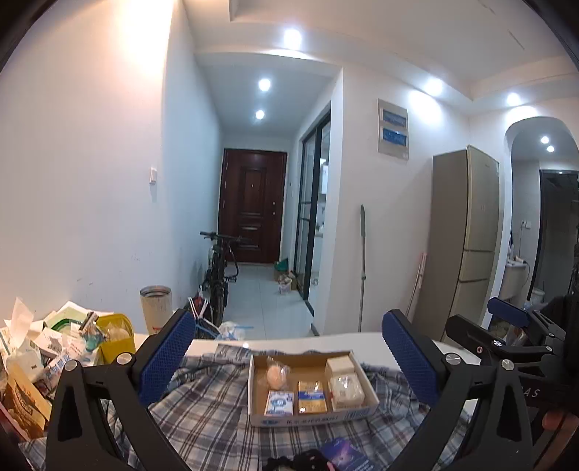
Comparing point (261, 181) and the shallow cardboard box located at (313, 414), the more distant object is point (261, 181).
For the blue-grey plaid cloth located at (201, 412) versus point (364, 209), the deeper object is point (364, 209).
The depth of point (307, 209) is 9.4 ft.
